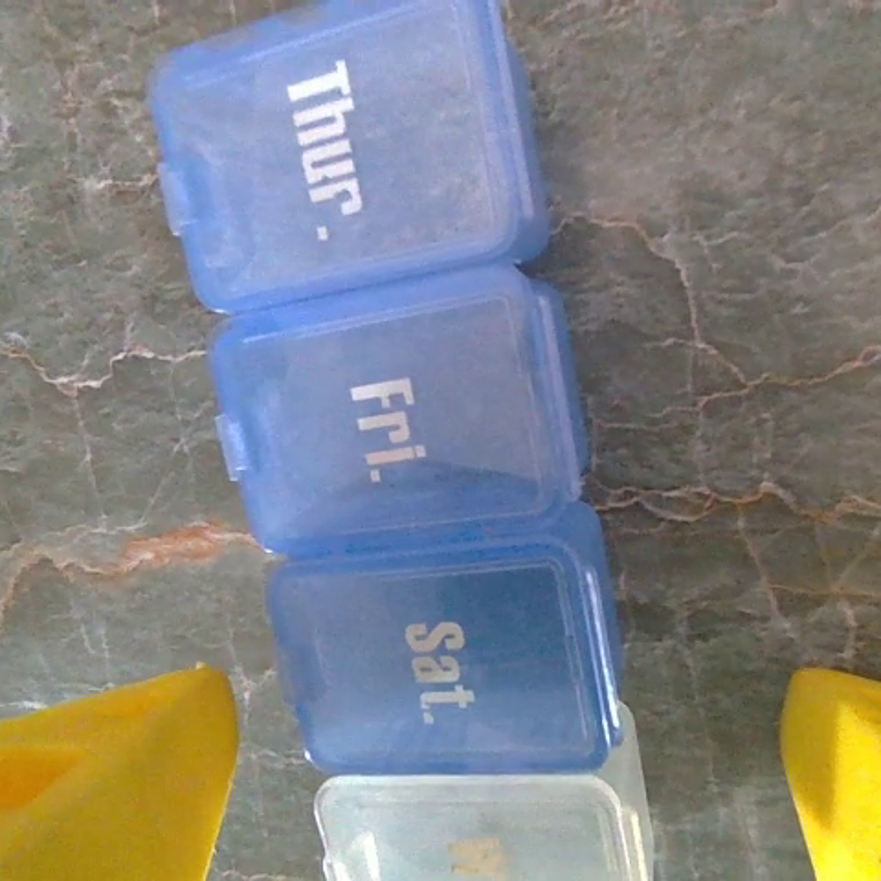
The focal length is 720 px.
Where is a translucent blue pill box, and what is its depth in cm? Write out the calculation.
Location: (408, 412)
Edges: (376, 288), (421, 540)
Size in the image = sqrt((421 - 376)^2 + (540 - 288)^2) = 256 px
Actual size: about 2.8 cm
Depth = focal length * actual size / size in the image = 720 * 2.8 / 256 = 7.9 cm
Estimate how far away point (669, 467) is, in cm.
9.4
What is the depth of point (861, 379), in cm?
8.6
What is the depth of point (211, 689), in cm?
8.6
